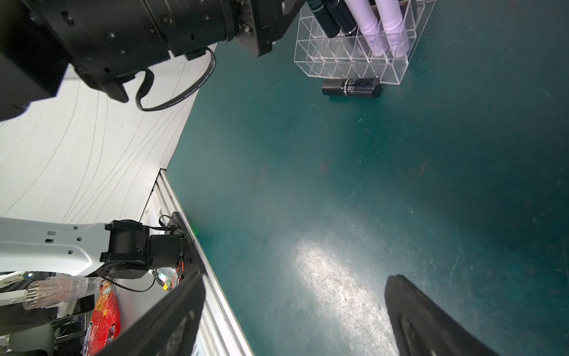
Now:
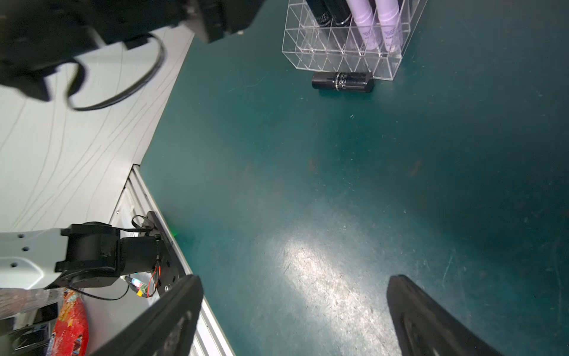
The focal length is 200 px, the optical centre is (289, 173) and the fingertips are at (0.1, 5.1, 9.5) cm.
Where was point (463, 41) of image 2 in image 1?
[469, 44]
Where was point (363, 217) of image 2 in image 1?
[371, 217]
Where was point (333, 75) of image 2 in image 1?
[342, 81]
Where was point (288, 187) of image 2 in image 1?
[300, 189]
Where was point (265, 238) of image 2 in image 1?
[278, 237]
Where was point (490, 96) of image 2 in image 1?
[496, 97]
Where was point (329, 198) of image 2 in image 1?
[338, 199]
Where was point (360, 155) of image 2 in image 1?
[368, 157]
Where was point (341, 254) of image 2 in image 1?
[350, 253]
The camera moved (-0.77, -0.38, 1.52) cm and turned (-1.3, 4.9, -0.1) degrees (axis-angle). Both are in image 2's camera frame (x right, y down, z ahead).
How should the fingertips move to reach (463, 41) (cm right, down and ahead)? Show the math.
In image 1: (469, 44)
Lens distortion: small
Without the rotation = (469, 44) rotated by (1.3, -4.9, 0.1) degrees = (443, 47)
Parallax in x = 443 − 463 = -20 px
Pixels from centre = 443 − 289 = 154 px
Depth = (focal length × move right − pixels from centre × move ahead) ÷ parallax = (200 × (-0.77) − 154 × 1.52) ÷ (-20) = (-154 − 234.08) ÷ (-20) = -388.08 ÷ (-20) = 19.4 cm
Right of the camera ≈ 16.9 cm
Down from the camera ≈ -12.1 cm
Offset = (right, down, depth) − fingertips = (16.9, -12.1, 19.4) − (0.1, 5.1, 9.5) = (16.8, -17.2, 9.9) cm
Between the fingers? no
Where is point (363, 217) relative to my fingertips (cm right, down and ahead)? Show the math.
In image 1: (371, 217)
Lens distortion: small
Without the rotation = (371, 217) rotated by (1.3, -4.9, 0.1) degrees = (351, 211)
Parallax in x = 351 − 363 = -12 px
Pixels from centre = 351 − 289 = 62 px
Depth = (focal length × move right − pixels from centre × move ahead) ÷ parallax = (200 × (-0.77) − 62 × 1.52) ÷ (-12) = (-154 − 94.24) ÷ (-12) = -248.24 ÷ (-12) = 20.7 cm
Right of the camera ≈ 7.6 cm
Down from the camera ≈ 4.2 cm
Offset = (right, down, depth) − fingertips = (7.6, 4.2, 20.7) − (0.1, 5.1, 9.5) = (7.5, -0.9, 11.2) cm
Between the fingers? no
